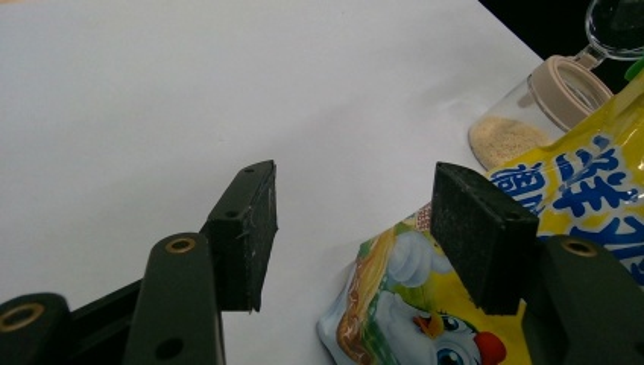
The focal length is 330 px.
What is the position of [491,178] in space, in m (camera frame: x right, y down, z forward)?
(0.076, -0.002, 0.148)

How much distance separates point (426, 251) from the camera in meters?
0.14

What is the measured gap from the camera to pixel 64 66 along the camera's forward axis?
0.22 metres

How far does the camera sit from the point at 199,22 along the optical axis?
0.28m

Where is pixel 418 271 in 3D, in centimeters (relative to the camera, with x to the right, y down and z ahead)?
(4.1, 3.8, 14.1)

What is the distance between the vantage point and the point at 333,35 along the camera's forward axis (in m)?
0.34

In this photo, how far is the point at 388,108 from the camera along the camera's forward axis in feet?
1.04

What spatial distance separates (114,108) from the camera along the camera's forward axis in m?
0.22

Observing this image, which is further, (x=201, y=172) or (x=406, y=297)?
(x=201, y=172)

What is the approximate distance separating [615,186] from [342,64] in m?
0.26

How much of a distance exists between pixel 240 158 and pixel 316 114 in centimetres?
8.2

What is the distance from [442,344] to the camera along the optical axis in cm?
12.8

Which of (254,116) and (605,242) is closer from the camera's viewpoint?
(605,242)

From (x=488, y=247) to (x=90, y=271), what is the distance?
0.604ft

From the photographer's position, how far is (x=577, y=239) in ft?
0.23

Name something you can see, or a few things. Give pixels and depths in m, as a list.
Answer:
- pouch (579, 186): 0.109 m

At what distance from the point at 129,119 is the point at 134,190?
54mm

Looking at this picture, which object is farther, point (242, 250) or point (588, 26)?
point (588, 26)
